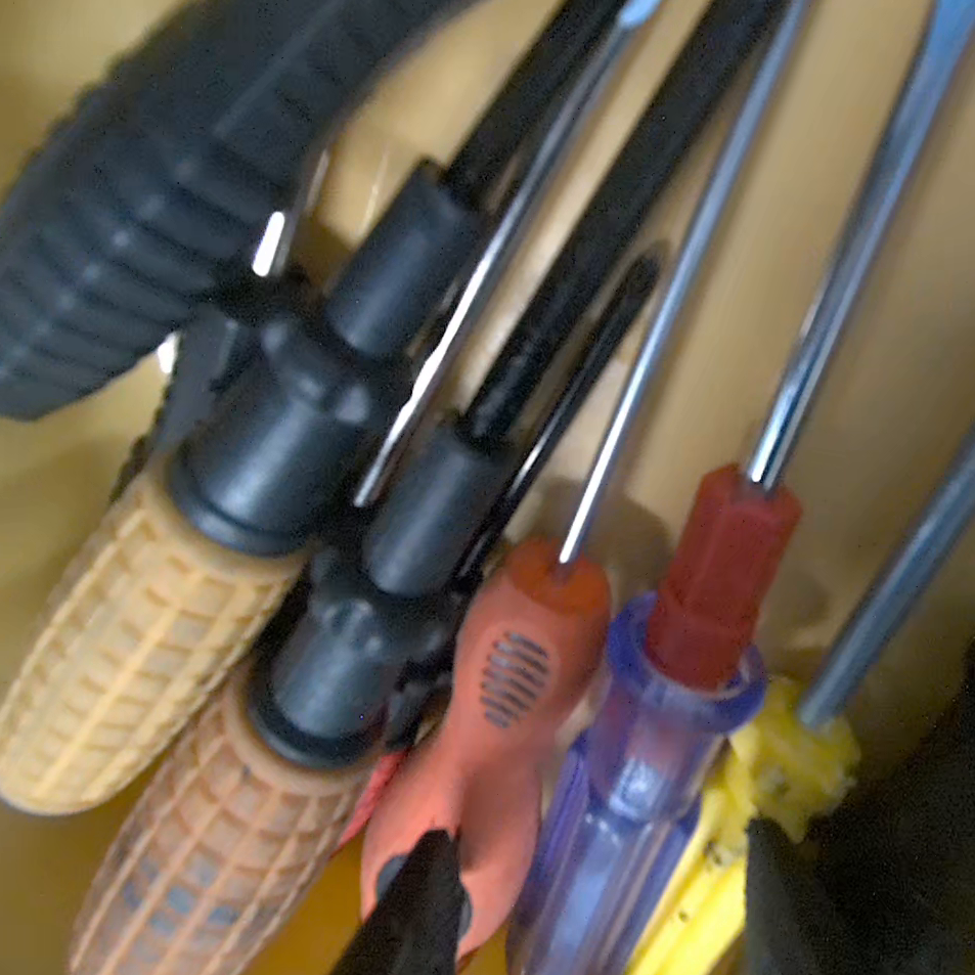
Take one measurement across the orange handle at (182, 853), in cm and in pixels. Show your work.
True size ≈ 2.6 cm
Edges: (129, 817), (283, 922)
Apparent size = √((283 - 129)² + (922 - 817)²) = 186 px
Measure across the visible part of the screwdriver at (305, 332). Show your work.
True size ≈ 2.7 cm
Edges: (231, 286), (405, 393)
Apparent size = √((405 - 231)² + (393 - 286)²) = 204 px
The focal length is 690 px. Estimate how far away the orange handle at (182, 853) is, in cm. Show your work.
Distance = focal length × true size / apparent size = 690 × 2.6 / 186 = 9.6 cm
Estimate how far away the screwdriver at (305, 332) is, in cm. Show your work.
Distance = focal length × true size / apparent size = 690 × 2.7 / 204 = 9.1 cm
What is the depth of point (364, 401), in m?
0.08
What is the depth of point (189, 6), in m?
0.07
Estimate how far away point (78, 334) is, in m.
0.08
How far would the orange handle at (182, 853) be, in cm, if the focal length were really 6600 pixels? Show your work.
Distance = focal length × true size / apparent size = 6600 × 2.6 / 186 = 92.3 cm
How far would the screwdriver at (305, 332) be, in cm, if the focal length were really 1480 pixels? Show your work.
Distance = focal length × true size / apparent size = 1480 × 2.7 / 204 = 19.6 cm
